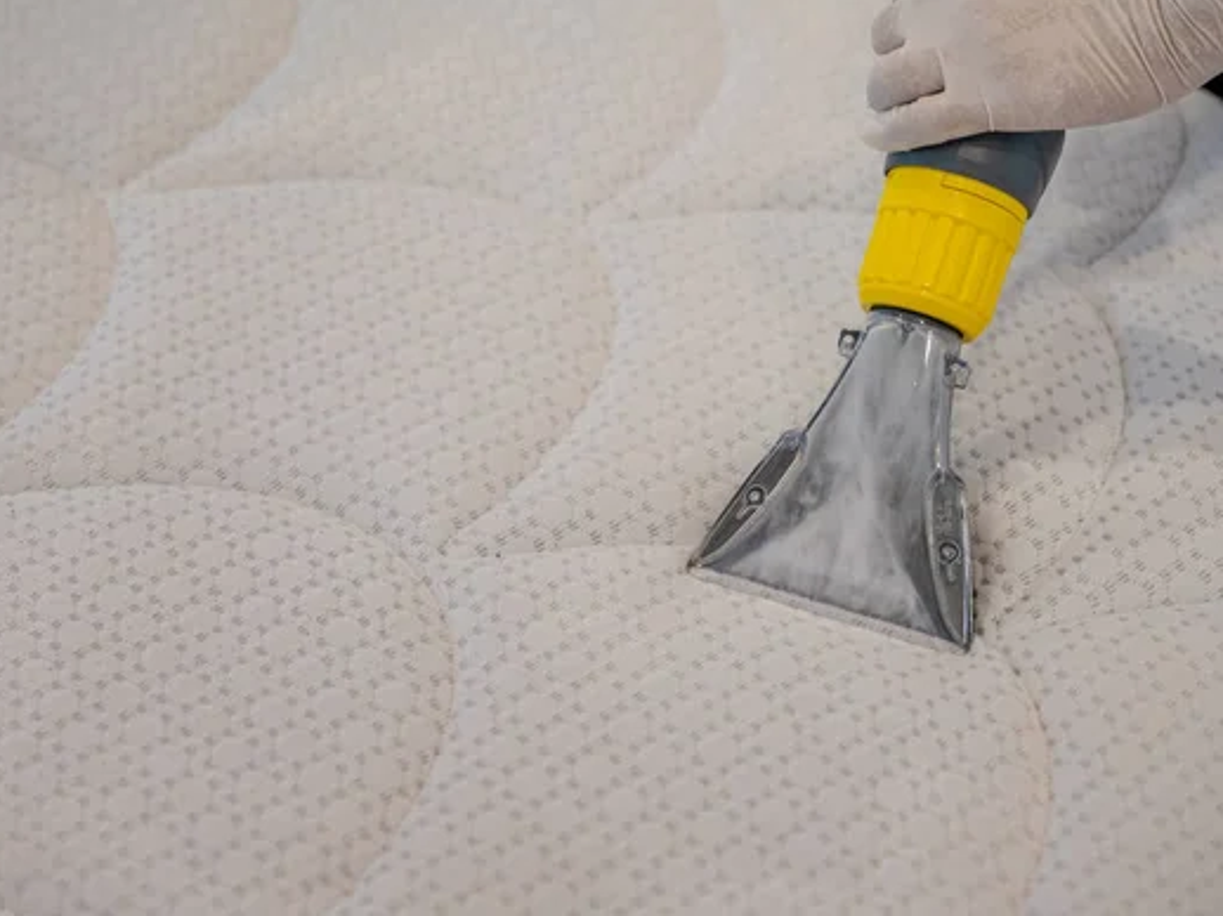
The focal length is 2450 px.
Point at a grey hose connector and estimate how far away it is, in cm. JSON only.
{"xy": [995, 161], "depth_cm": 88.6}
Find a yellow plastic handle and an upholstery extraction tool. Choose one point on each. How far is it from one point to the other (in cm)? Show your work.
Yellow plastic handle: at (940, 246), depth ≈ 86.7 cm
Upholstery extraction tool: at (891, 407), depth ≈ 87.8 cm
Gap across the image ≈ 5.9 cm
Depth gap = 87.8 − 86.7 = 1.1 cm
Distance = √(gap across the image² + depth gap²) = √(5.9² + 1.1²) = 6.0 cm
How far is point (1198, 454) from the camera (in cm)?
89.8
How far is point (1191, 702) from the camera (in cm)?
83.0
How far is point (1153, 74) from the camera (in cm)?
90.4
